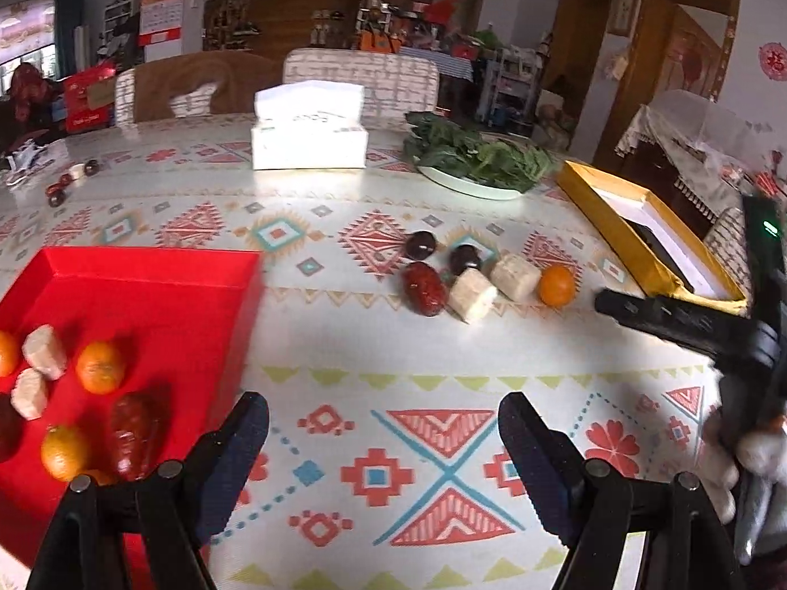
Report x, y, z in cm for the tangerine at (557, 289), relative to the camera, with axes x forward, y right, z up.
(26.2, 14.2, 1.0)

